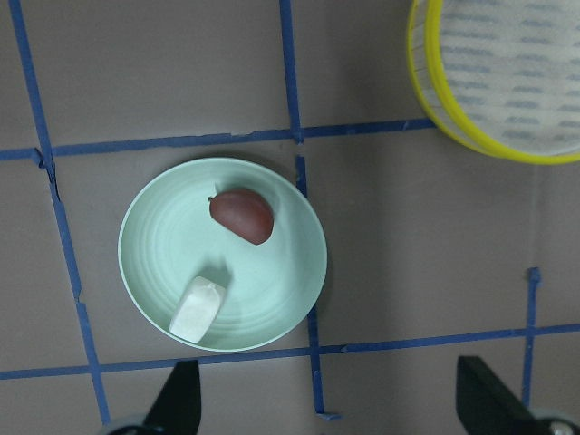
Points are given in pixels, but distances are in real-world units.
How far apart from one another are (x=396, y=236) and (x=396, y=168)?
72 millimetres

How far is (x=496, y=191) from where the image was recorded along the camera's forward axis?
429mm

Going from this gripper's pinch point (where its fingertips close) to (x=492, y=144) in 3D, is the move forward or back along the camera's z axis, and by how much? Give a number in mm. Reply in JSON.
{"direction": "forward", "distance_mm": 189}

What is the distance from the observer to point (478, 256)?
1.462ft

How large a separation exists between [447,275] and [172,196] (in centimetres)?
29.7

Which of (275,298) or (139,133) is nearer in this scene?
(139,133)

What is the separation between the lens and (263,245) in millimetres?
431

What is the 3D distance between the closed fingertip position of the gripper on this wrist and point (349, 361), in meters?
0.332

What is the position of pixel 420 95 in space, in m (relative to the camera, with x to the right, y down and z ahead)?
(0.119, -0.116, 0.393)

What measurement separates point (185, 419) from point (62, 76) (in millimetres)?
370

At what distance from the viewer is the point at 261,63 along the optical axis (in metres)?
0.390

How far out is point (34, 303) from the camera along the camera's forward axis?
44.1 cm

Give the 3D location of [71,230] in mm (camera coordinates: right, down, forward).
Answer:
(-223, 12, 423)

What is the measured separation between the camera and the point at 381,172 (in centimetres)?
42.0

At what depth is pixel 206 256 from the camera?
1.420ft

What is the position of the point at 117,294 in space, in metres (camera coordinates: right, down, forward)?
(-0.184, 0.080, 0.443)

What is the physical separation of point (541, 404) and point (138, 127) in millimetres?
546

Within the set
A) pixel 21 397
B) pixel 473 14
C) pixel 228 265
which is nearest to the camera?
pixel 473 14

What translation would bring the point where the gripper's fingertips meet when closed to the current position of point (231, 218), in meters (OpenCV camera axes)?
(-0.067, -0.058, 0.218)

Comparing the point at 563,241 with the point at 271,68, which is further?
the point at 563,241

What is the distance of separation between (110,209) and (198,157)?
10.5cm

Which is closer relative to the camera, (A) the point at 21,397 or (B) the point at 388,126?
(B) the point at 388,126

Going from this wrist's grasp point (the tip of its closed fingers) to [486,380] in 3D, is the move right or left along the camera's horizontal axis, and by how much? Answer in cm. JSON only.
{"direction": "right", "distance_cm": 4.6}

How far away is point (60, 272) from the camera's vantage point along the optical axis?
43.4cm

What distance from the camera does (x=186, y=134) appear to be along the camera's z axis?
40.4 centimetres

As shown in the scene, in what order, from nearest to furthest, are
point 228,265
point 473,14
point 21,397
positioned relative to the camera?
point 473,14 → point 228,265 → point 21,397

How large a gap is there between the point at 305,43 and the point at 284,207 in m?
0.154
